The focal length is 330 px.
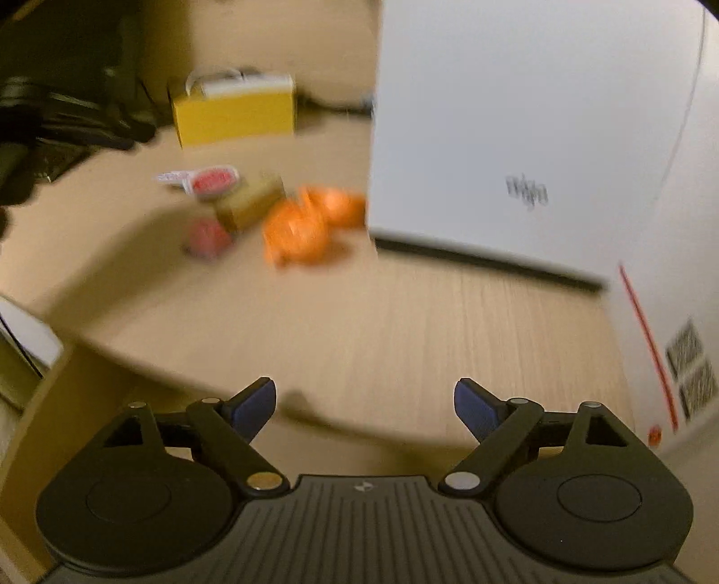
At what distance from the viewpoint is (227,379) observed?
175mm

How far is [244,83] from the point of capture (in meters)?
0.430

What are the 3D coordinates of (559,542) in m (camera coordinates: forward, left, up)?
(0.037, -0.031, -0.037)

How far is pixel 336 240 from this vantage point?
0.270 metres

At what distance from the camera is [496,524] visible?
0.046 metres

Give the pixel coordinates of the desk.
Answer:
[405, 323]

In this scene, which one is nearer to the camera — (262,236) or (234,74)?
(262,236)

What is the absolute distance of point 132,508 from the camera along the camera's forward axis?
41 mm

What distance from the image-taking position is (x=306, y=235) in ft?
0.758

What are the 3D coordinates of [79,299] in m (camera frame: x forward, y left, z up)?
(0.193, 0.228, 0.010)

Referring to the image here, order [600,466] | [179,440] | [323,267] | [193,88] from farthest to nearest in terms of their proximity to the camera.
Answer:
[193,88] > [323,267] > [179,440] > [600,466]

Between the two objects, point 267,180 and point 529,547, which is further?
point 267,180

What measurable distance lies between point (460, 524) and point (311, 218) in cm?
22.6

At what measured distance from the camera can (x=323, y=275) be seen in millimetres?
242

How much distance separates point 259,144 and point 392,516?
0.467 metres

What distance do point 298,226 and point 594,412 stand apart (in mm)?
213

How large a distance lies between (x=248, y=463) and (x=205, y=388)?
12.7 cm

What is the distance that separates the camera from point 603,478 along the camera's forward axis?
1.94 inches
